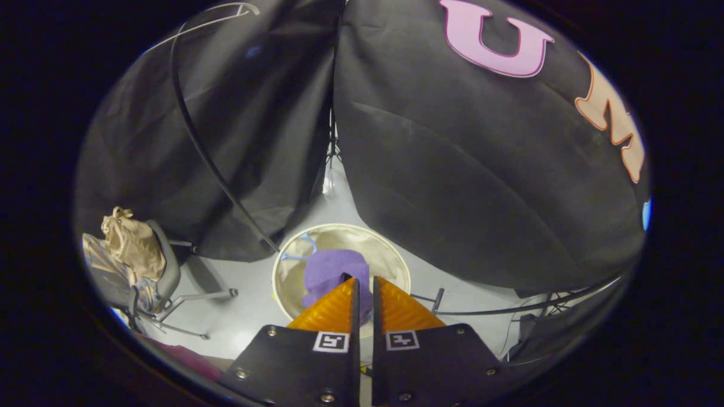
Quick one: depth of the spot at pixel column 335, row 192?
95.7 centimeters
Could you estimate how far the spot at pixel column 249, row 329 is from the camera?
54.7 centimeters
If you stretched a string from the spot at pixel column 502, row 215 straight to the spot at pixel column 335, row 192, how long would it be?
75.8 centimeters
I'd like to know how much farther the spot at pixel column 428, row 293 is than the spot at pixel column 298, row 93 from where the camera is.
26.8 centimeters
Checking: how far is the spot at pixel column 206, row 242 from my camera right now?
65.7 centimeters
How far does the camera sit from the spot at pixel column 502, row 215?
47.6 centimeters
Along the viewing direction, how far away is the spot at pixel column 299, row 244?
46.4 centimeters
how far apart the spot at pixel column 299, row 244 and the spot at pixel column 298, row 93
55.1 centimeters
